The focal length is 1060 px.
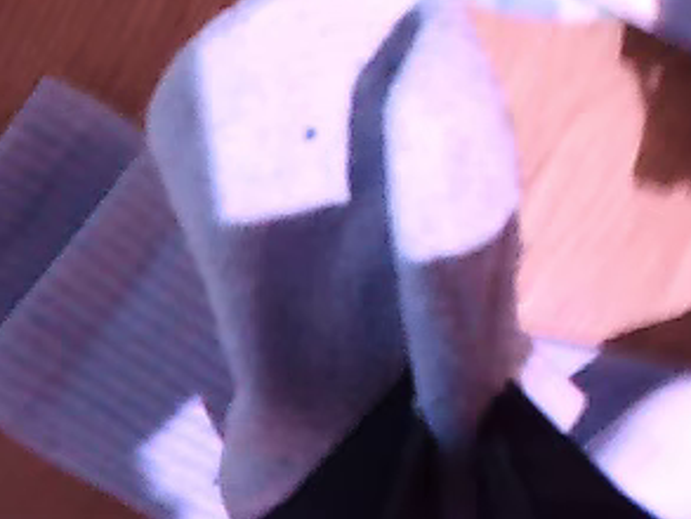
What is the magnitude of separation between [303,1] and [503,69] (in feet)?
0.526

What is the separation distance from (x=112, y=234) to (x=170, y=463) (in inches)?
2.02

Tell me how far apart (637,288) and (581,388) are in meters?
0.030

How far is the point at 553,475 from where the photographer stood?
0.328 feet

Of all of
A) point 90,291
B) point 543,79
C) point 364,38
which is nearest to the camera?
point 364,38

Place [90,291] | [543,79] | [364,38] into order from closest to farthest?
1. [364,38]
2. [90,291]
3. [543,79]

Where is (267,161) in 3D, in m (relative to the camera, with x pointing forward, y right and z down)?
(0.113, -0.008, -0.010)

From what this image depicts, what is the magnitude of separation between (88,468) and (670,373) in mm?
141

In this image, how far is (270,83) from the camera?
0.368 ft

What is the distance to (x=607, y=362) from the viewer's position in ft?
0.880

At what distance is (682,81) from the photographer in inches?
10.72

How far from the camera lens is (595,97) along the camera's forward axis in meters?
0.269

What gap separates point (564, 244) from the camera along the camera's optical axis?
0.881ft

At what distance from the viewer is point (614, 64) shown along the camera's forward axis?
26.9 centimetres

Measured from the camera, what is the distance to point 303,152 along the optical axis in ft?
0.368

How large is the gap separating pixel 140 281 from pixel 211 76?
4.94 inches

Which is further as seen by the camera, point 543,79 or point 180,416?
point 543,79

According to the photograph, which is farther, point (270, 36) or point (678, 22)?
point (678, 22)

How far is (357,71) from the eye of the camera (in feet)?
0.361

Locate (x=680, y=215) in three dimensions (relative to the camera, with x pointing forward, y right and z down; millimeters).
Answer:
(273, 87, -11)

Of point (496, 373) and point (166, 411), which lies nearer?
point (496, 373)

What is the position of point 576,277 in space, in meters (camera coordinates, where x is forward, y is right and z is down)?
(0.269, 0.059, 0.005)

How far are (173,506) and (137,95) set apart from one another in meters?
0.093
